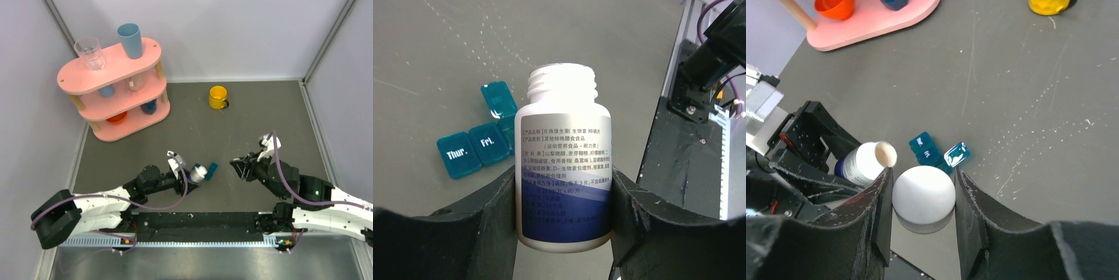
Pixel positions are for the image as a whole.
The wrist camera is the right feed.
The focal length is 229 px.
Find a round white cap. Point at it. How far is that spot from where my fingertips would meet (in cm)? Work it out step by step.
Where the fingertips would meet: pixel (926, 173), depth ~ 14.9 cm
Round white cap: pixel (923, 185), depth ~ 13.6 cm
Forward = object depth - fingertip depth = 13.6 - 14.9 = -1.3 cm
Right of the fingertips ~ -0.2 cm
Down from the fingertips ~ 0.6 cm
Distance = sqrt(forward**2 + right**2 + down**2) = sqrt((-1.3)**2 + (-0.2)**2 + 0.6**2) = 1.4 cm
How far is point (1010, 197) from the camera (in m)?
0.347
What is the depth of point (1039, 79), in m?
0.402
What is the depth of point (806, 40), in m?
0.690
